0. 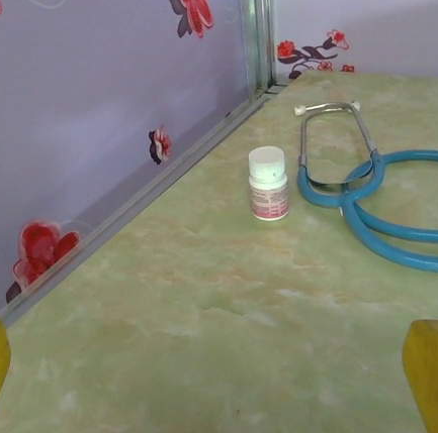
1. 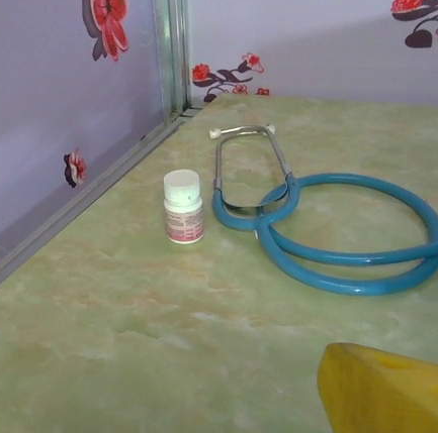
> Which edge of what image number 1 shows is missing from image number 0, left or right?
Right.
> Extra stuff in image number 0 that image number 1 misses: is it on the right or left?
Left.
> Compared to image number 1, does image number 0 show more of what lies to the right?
No.
